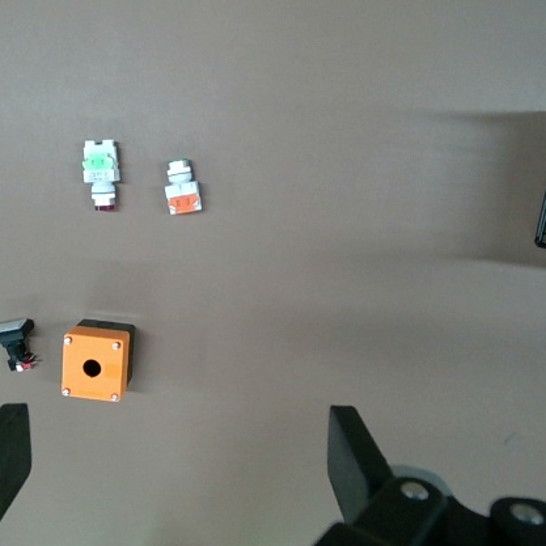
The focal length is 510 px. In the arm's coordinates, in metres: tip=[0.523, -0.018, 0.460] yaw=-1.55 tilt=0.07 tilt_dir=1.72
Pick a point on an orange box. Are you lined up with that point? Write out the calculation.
Orange box: at (97, 354)
Going straight down, the gripper lands at: (230, 256)
Gap right in the picture ≈ -0.154 m
Gap up in the picture ≈ -0.106 m
Picture right, in the arm's axes = (cos(yaw), sin(yaw)) = (cos(-1.55), sin(-1.55)) = (0.021, -1.000)
Picture up, in the arm's axes = (-sin(yaw), cos(yaw)) = (1.000, 0.021)
Move = gap right × picture right + gap up × picture up = -0.154 × (0.021, -1.000) + (-0.106) × (1.000, 0.021) = (-0.109, 0.152) m
Goal = tip + move = (0.523, -0.018) + (-0.109, 0.152) = (0.414, 0.134) m
Length of the move = √((-0.109)² + 0.152²) = 0.187 m
Lined up (within 0.02 m)? 0.187 ≥ 0.02, so no
